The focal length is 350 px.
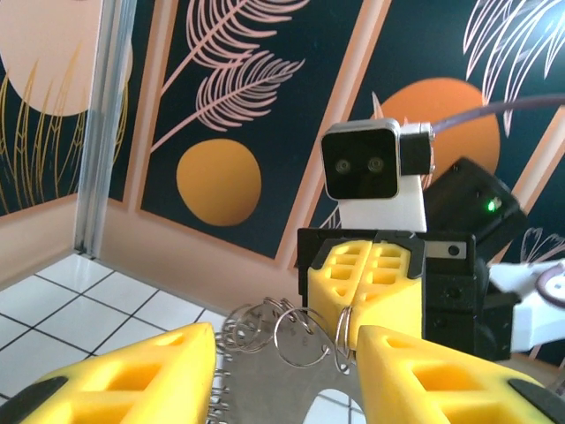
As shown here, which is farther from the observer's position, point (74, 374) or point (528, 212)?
point (528, 212)

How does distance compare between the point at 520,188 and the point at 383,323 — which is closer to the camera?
the point at 383,323

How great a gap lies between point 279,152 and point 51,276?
475 mm

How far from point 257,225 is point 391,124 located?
53.8 centimetres

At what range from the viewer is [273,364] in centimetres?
14.5

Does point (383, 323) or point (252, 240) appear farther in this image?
point (252, 240)

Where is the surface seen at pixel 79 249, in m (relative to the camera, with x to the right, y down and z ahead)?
(-0.444, 0.079, 0.767)

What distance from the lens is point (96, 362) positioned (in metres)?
0.070

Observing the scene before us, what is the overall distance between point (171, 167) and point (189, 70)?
19.0 cm

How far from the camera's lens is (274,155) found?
0.660 m

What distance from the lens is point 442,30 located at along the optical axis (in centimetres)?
54.8

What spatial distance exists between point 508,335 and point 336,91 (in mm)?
461

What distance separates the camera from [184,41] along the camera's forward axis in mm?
627

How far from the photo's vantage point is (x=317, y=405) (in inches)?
21.80

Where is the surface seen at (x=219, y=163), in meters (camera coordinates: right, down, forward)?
(-0.120, -0.098, 0.686)

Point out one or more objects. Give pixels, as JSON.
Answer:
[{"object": "small rings", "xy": [265, 331]}]

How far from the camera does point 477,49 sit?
547 mm

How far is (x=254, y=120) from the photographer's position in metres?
0.647
